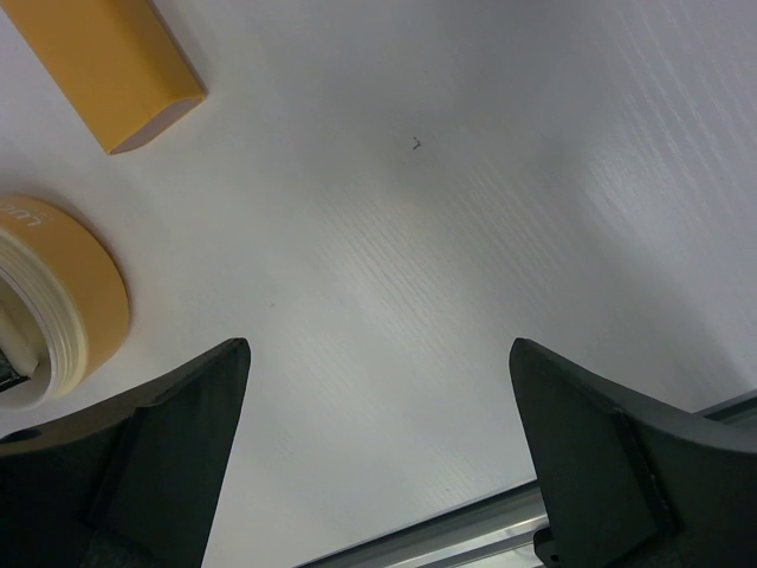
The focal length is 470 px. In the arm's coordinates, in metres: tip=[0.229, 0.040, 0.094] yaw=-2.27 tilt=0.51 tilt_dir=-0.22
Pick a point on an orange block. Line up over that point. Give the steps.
Orange block: pixel (109, 52)
Going straight down, the gripper lands at: (423, 259)
Gap right in the picture ≈ -0.127 m
Gap up in the picture ≈ 0.090 m
Picture right, in the arm's axes = (cos(yaw), sin(yaw)) = (cos(-2.27), sin(-2.27)) = (-0.644, -0.765)
Picture up, in the arm's axes = (-sin(yaw), cos(yaw)) = (0.765, -0.644)
Move = gap right × picture right + gap up × picture up = -0.127 × (-0.644, -0.765) + 0.090 × (0.765, -0.644) = (0.151, 0.039) m
Goal = tip + move = (0.229, 0.040) + (0.151, 0.039) = (0.380, 0.079) m
Length of the move = √(0.151² + 0.039²) = 0.156 m
Lined up to begin with (within 0.02 m)? 0.156 ≥ 0.02, so no
